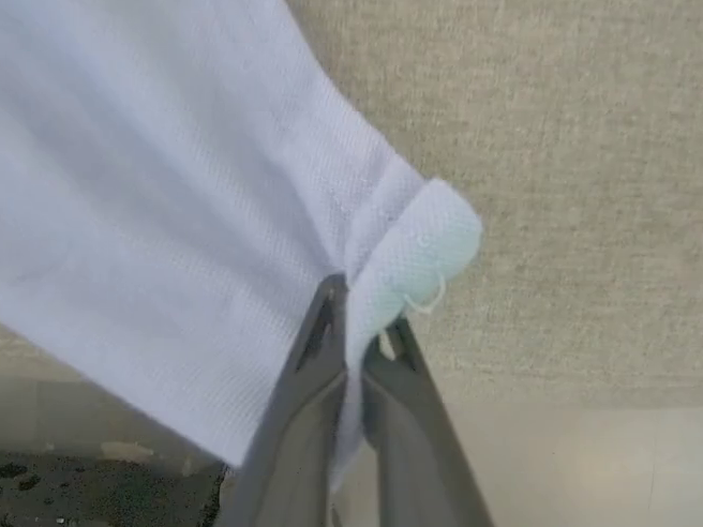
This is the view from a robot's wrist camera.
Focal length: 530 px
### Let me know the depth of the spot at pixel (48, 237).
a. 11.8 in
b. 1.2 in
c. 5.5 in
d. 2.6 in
c

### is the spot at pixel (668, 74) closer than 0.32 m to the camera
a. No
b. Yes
b

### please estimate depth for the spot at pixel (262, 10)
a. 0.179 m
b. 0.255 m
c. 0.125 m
c

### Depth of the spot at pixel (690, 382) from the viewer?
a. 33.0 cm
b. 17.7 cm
b

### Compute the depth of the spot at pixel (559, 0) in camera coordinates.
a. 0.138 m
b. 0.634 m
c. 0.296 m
a

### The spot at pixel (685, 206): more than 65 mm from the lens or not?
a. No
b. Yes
b

